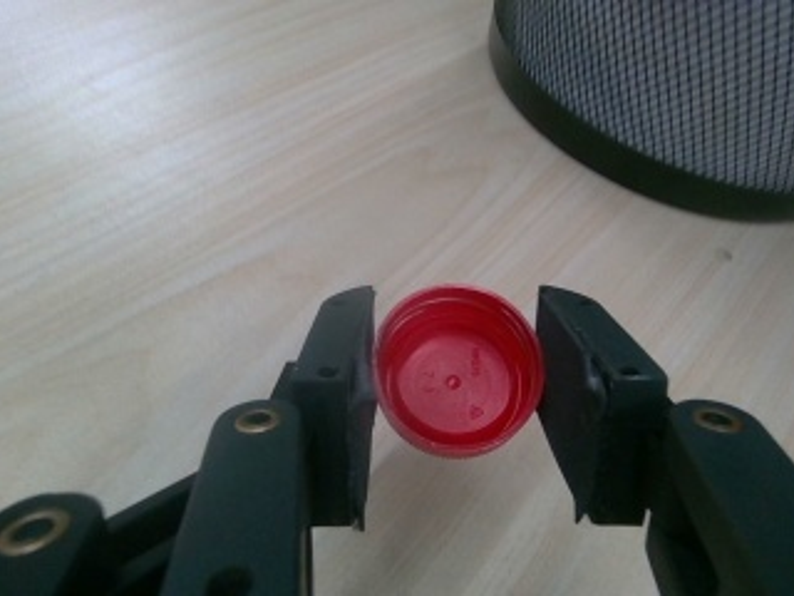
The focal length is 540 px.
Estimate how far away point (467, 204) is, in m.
0.193
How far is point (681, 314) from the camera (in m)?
0.178
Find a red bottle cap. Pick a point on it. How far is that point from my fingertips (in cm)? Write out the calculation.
Where the fingertips would meet: at (450, 334), depth ~ 11.4 cm
Red bottle cap: at (457, 371), depth ~ 9.6 cm
Ahead = object depth - fingertip depth = 9.6 - 11.4 = -1.8 cm
Right of the fingertips ~ 0.0 cm
Down from the fingertips ~ 0.6 cm
Total distance = sqrt(ahead**2 + right**2 + down**2) = sqrt((-1.8)**2 + 0.0**2 + 0.6**2) = 1.9 cm
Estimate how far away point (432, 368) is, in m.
0.097
